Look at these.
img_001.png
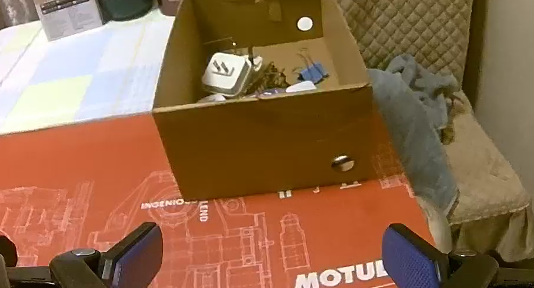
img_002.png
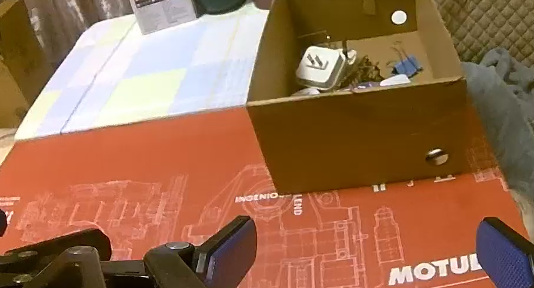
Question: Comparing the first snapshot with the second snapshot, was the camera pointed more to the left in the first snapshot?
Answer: no

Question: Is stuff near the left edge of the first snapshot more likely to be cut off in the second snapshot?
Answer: no

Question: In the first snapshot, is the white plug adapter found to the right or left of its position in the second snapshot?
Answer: left

